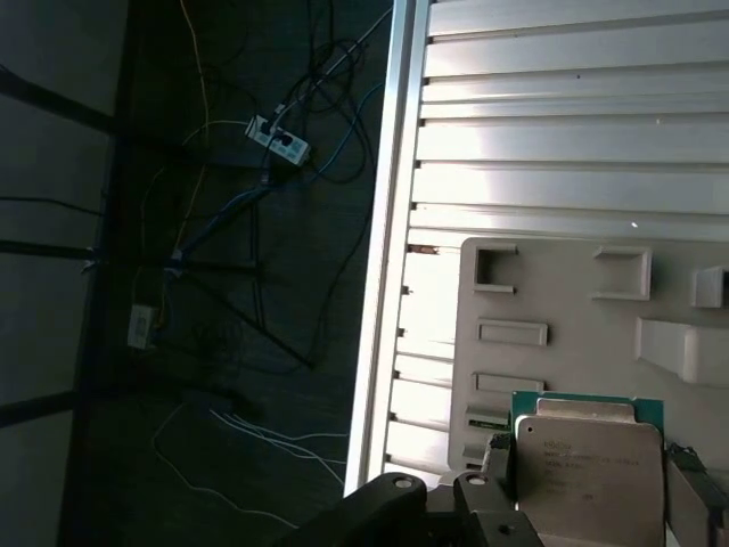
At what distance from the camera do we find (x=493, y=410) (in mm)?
338

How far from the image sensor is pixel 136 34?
4.816 feet

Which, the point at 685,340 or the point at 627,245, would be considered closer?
the point at 685,340

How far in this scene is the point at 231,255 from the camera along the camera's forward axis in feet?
4.338

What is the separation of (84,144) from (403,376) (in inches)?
55.75

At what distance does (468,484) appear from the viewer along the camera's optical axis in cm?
11.1

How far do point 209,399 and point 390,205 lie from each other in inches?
44.06

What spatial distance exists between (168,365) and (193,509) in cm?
42.9

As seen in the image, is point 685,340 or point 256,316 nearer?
point 685,340

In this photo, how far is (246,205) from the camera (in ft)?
4.308

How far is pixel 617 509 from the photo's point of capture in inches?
4.99

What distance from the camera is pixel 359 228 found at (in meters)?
1.198

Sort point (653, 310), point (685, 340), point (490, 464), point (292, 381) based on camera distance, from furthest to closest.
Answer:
point (292, 381), point (653, 310), point (685, 340), point (490, 464)

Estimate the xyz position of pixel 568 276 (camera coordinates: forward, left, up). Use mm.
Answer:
(330, -151, 4)

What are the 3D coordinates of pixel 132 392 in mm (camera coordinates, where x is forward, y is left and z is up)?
(1412, 724, -347)

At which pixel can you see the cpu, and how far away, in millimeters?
(587, 467), 133 millimeters

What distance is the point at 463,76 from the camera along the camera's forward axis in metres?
0.372

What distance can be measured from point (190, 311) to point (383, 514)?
1372 mm
